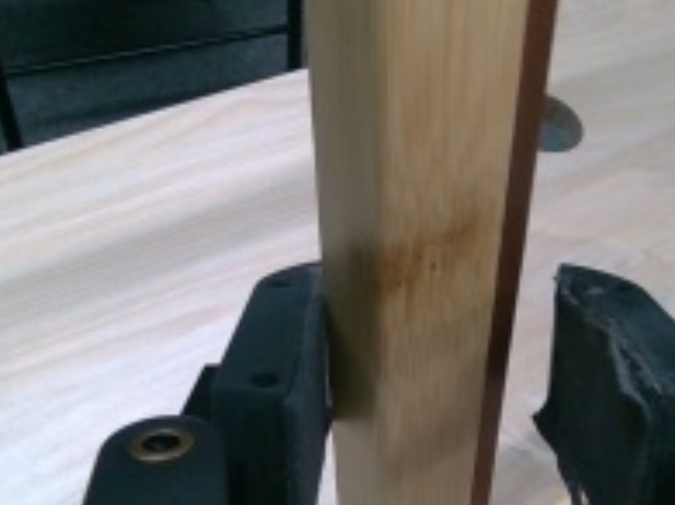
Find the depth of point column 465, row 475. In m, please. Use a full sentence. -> From the viewpoint of this photo, point column 465, row 475 is 0.098 meters away.
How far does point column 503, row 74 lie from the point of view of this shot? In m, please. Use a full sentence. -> The image puts point column 503, row 74 at a depth of 0.068 meters.
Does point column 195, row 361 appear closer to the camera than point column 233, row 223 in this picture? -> yes
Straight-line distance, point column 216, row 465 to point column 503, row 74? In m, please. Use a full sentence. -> A string stretched from point column 216, row 465 to point column 503, row 74 would measure 0.043 meters.
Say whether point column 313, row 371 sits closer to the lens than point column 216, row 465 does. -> no
